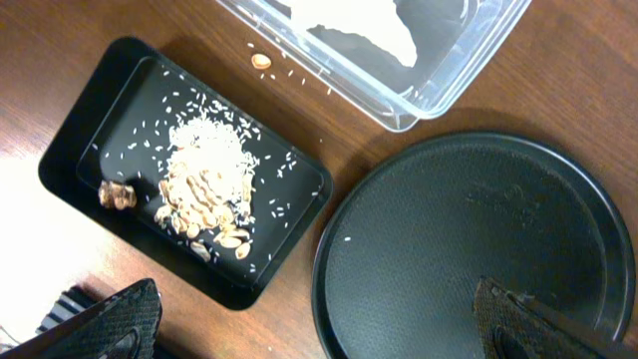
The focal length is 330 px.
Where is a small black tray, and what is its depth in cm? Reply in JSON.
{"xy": [136, 78], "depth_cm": 36.4}
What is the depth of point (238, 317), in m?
0.394
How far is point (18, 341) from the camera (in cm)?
39.8
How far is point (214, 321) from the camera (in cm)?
39.5
